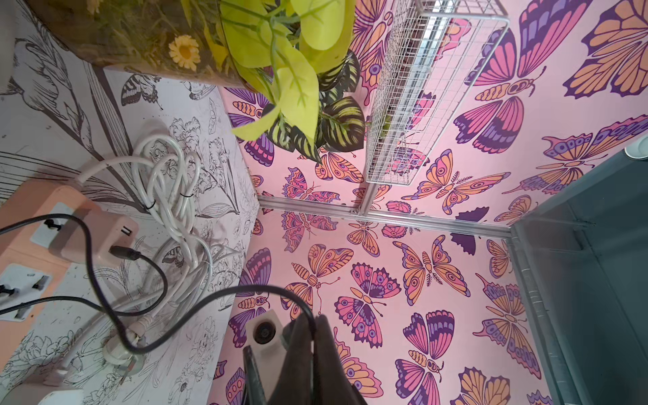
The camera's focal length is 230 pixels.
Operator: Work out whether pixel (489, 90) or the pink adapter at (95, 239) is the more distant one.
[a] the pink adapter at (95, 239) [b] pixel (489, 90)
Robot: b
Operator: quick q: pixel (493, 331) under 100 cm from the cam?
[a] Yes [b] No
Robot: a
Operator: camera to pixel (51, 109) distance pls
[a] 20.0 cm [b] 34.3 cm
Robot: a
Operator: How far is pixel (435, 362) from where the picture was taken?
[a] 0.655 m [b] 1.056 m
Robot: a
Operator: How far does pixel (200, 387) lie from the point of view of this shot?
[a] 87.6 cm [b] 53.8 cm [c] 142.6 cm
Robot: b
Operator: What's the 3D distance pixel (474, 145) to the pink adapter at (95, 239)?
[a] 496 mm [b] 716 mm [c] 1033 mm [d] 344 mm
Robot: b
